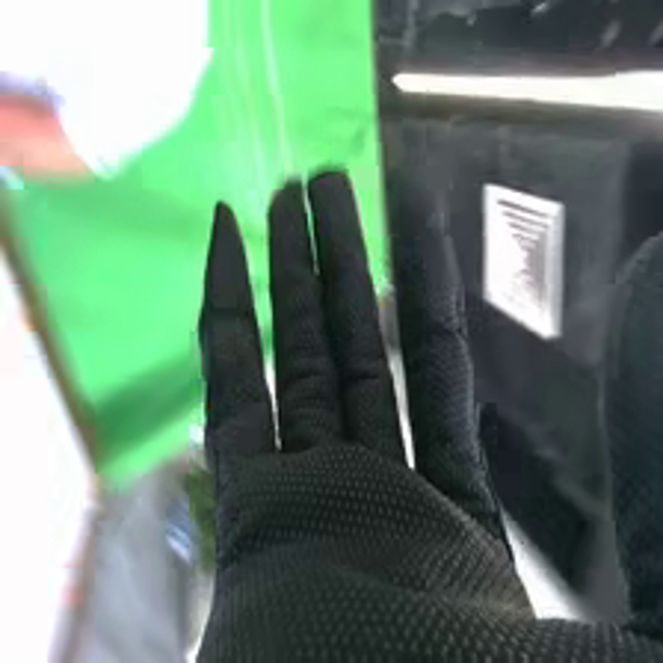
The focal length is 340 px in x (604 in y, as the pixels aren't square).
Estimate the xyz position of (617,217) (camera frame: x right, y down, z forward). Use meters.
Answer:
(1.122, -0.249, 1.318)

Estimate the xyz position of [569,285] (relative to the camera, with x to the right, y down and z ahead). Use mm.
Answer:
(1074, -111, 1518)

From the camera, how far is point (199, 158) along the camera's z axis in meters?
1.08

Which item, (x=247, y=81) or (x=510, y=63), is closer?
(x=247, y=81)

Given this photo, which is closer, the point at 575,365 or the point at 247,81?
the point at 247,81

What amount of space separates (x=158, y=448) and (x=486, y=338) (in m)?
1.75

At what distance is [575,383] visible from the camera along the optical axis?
1.62 meters

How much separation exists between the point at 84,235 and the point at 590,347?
200.6 centimetres

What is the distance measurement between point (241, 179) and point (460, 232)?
1.32 metres

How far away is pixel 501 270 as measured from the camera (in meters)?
1.76

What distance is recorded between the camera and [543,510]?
1.90m

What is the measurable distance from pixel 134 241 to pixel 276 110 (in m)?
0.52

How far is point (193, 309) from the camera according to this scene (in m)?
1.13

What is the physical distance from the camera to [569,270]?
1.50m

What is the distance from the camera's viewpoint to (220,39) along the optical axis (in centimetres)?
105.9

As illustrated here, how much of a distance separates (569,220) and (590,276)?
0.16 m

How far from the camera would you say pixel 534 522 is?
189.0 centimetres

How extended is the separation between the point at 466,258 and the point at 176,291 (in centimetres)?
155.8

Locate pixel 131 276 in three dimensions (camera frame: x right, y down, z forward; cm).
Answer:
(-64.9, -9.3, 105.9)

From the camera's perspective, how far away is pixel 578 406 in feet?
5.39
